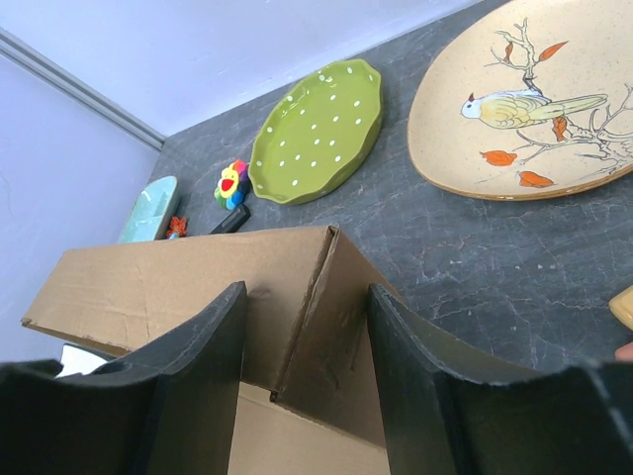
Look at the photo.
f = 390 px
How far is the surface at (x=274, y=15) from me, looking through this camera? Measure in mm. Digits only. 503
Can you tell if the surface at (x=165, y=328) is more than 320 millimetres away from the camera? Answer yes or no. No.
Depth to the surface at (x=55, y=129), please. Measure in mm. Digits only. 719
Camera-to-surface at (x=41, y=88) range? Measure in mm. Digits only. 705
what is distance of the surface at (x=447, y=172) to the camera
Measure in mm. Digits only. 308
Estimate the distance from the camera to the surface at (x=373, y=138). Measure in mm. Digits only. 394
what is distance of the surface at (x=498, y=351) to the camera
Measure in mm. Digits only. 249
